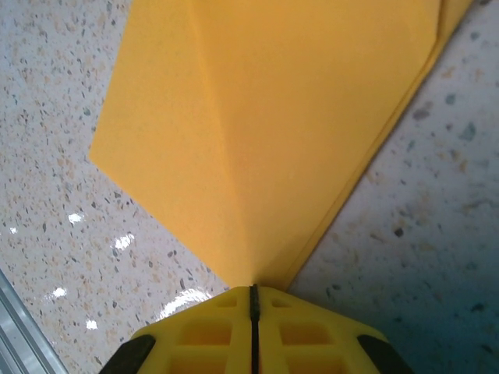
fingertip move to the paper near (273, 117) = 0 inches right / 2 inches up / 1 inch forward
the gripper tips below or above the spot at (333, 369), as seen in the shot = above
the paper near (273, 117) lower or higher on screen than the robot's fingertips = higher
